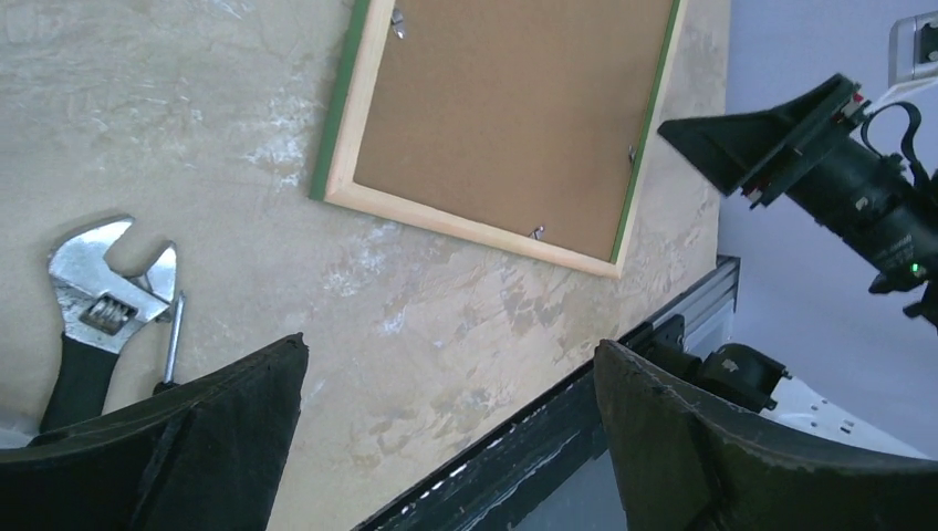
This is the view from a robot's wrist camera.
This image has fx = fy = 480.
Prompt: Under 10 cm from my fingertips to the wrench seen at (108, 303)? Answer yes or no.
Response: No

